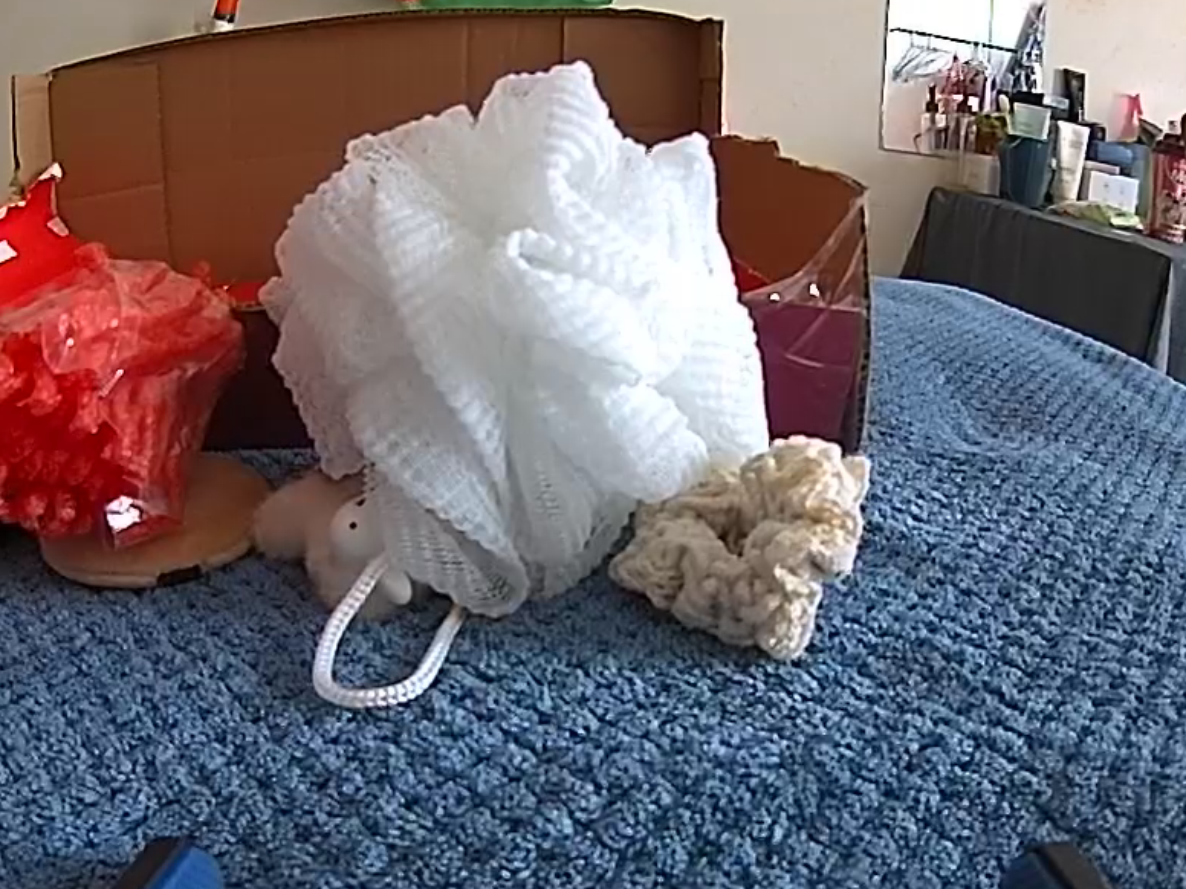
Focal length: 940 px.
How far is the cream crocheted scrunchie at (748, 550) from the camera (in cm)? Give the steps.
True size ≈ 3.8 cm
Edge pixels: (693, 630), (805, 437)
Size in pixels = √((805 − 693)² + (630 − 437)²) = 223 px
Distance = focal length × true size / size in pixels = 940 × 3.8 / 223 = 16.0 cm
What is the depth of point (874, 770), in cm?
12.8
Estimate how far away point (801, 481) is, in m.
0.151
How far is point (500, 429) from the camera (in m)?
0.152
